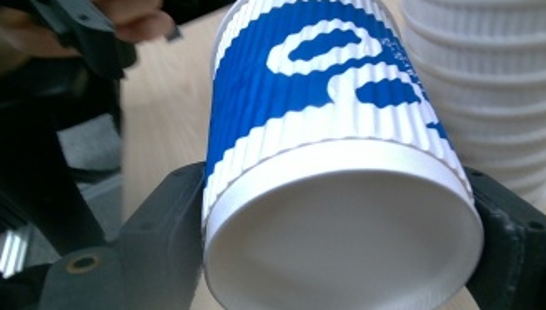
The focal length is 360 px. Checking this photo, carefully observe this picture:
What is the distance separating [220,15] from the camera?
479 millimetres

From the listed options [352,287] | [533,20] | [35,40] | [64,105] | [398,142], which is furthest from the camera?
[64,105]

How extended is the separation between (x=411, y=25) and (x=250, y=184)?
0.380 feet

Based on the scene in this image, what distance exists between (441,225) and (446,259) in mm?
12

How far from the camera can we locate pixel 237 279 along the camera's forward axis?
0.071 meters

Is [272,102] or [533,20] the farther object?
[533,20]

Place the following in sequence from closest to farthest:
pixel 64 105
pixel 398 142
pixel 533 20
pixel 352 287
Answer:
pixel 398 142 < pixel 352 287 < pixel 533 20 < pixel 64 105

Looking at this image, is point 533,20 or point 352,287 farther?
point 533,20

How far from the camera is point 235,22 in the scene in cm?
9.8

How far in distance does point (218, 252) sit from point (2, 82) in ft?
1.309

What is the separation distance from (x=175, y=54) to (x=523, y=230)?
0.430 metres

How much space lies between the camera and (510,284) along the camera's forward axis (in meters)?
0.066

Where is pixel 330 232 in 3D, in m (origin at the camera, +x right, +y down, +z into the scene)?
(0.011, 0.014, 0.065)

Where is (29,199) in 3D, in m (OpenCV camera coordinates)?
(-0.274, 0.050, 0.419)

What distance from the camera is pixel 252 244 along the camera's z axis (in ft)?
0.213

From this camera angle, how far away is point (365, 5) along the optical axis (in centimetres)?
9.3

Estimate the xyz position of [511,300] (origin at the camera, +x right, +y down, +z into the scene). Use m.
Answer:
(0.046, 0.028, 0.066)

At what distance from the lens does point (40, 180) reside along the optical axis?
1.353 feet

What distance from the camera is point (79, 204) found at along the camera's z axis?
1.516 feet

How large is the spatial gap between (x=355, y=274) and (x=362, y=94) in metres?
0.037

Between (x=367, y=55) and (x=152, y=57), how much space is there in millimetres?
420

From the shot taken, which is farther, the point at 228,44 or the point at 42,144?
the point at 42,144

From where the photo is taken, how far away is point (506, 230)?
65mm
